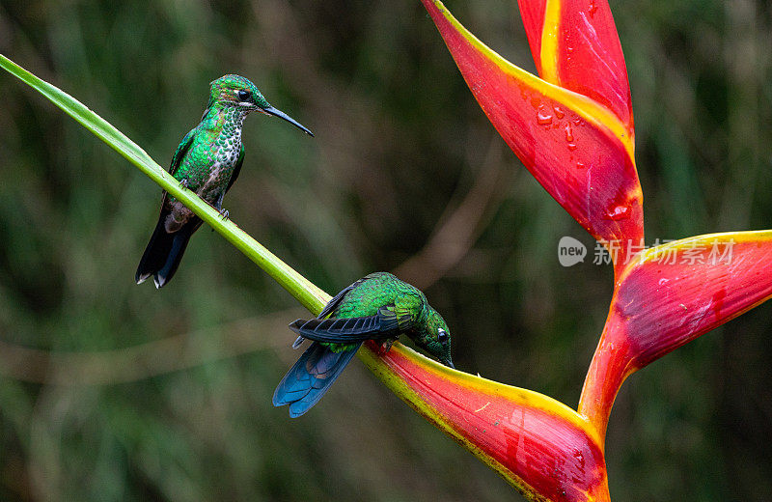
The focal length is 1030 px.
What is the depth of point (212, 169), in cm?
39.5
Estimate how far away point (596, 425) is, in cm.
34.6
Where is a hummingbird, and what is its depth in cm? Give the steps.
Location: (205, 170)
Endpoints: (141, 282), (249, 81)
Size in pixels = √((249 − 141)² + (282 − 81)²) = 228 px
Actual size ≈ 8.6 cm
Depth = focal length × actual size / size in pixels = 1030 × 8.6 / 228 = 38.9 cm
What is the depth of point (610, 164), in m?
0.362
